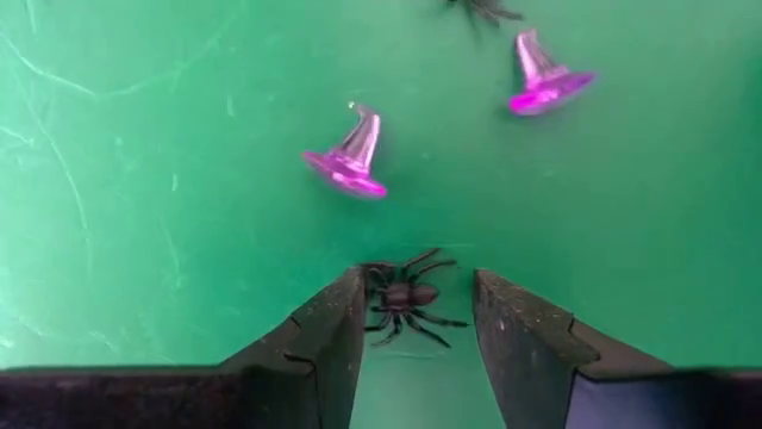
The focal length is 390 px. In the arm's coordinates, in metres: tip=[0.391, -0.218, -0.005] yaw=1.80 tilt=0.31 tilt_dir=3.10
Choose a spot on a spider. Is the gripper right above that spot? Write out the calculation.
Spider: pixel (406, 293)
Where the gripper would land: (420, 285)
Offset right in the picture ≈ -0.005 m
Offset up in the picture ≈ -0.002 m
Picture right, in the arm's axes = (cos(yaw), sin(yaw)) = (cos(1.80), sin(1.80)) = (-0.227, 0.974)
Picture up, in the arm's axes = (-sin(yaw), cos(yaw)) = (-0.974, -0.227)
Move = offset right × picture right + offset up × picture up = -0.005 × (-0.227, 0.974) + (-0.002) × (-0.974, -0.227) = (0.003, -0.004) m
Goal = tip + move = (0.391, -0.218) + (0.003, -0.004) = (0.394, -0.222) m
Length of the move = √(0.003² + (-0.004)²) = 0.005 m
Lined up (within 0.02 m)? 0.005 < 0.02, so yes
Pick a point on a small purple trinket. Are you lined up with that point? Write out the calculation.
Small purple trinket: pixel (554, 85)
Where the gripper would land: (420, 285)
Offset right in the picture ≈ 0.034 m
Offset up in the picture ≈ 0.054 m
Picture right, in the arm's axes = (cos(yaw), sin(yaw)) = (cos(1.80), sin(1.80)) = (-0.227, 0.974)
Picture up, in the arm's axes = (-sin(yaw), cos(yaw)) = (-0.974, -0.227)
Move = offset right × picture right + offset up × picture up = 0.034 × (-0.227, 0.974) + 0.054 × (-0.974, -0.227) = (-0.060, 0.021) m
Goal = tip + move = (0.391, -0.218) + (-0.060, 0.021) = (0.331, -0.197) m
Length of the move = √((-0.060)² + 0.021²) = 0.064 m
Lined up (within 0.02 m)? 0.064 ≥ 0.02, so no
